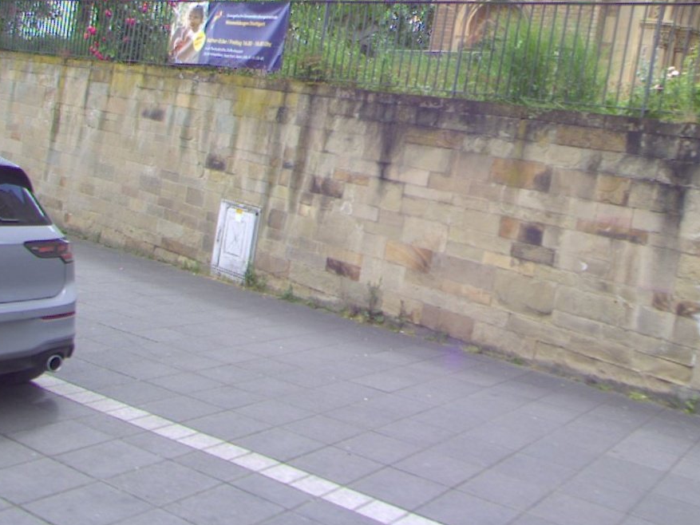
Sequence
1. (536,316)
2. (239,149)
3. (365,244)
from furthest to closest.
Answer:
(239,149) > (365,244) > (536,316)

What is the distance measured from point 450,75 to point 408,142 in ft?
2.92

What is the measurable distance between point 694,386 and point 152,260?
760 centimetres

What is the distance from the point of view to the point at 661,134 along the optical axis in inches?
243

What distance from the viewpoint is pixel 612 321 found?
6467 mm

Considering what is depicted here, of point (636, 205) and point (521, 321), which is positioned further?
point (521, 321)

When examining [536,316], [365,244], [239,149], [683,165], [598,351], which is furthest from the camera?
[239,149]

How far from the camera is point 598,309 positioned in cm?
656

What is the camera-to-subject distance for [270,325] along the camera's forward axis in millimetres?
7746

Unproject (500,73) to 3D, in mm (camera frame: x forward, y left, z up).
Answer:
(7977, -1564, 1894)

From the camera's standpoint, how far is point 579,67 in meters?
7.24

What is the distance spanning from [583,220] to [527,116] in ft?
3.65

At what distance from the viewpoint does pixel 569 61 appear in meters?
7.33

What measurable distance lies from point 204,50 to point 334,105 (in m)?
2.88

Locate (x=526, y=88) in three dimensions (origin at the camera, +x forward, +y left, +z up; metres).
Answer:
(7.64, -1.76, 1.67)

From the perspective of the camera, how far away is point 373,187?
8409 millimetres

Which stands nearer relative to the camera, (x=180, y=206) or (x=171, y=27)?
(x=180, y=206)

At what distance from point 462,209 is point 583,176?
1.32 metres

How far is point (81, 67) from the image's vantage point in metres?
12.9

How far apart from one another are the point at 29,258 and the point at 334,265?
4.63 metres

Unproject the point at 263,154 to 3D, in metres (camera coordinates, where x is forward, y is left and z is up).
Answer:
(9.67, 1.02, 1.27)

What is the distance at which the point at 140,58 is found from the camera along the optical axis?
13094 mm

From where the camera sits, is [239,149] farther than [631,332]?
Yes
